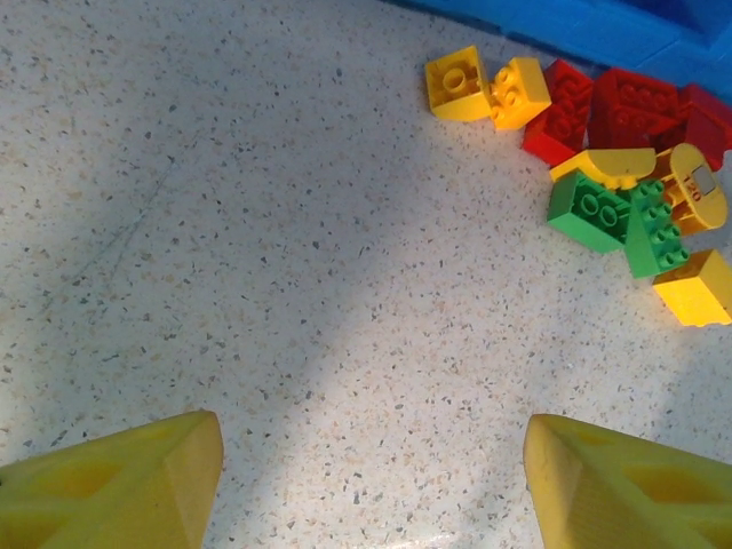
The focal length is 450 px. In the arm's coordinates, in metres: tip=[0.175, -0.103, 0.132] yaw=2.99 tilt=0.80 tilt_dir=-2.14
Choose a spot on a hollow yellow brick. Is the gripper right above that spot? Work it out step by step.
Hollow yellow brick: at (694, 291)
Spot straight below the gripper: (270, 408)
Error right in the image ≈ 0.268 m
Error up in the image ≈ 0.070 m
Image right, in the arm's axes = (cos(yaw), sin(yaw)) = (cos(2.99), sin(2.99)) = (-0.989, 0.151)
Image up, in the arm's axes = (-sin(yaw), cos(yaw)) = (-0.151, -0.989)
Move = error right × image right + error up × image up = 0.268 × (-0.989, 0.151) + 0.070 × (-0.151, -0.989) = (-0.276, -0.029) m
New position = tip + move = (0.175, -0.103) + (-0.276, -0.029) = (-0.101, -0.132) m
Distance to move = √((-0.276)² + (-0.029)²) = 0.278 m
Lined up (within 0.02 m)? 0.278 ≥ 0.02, so no
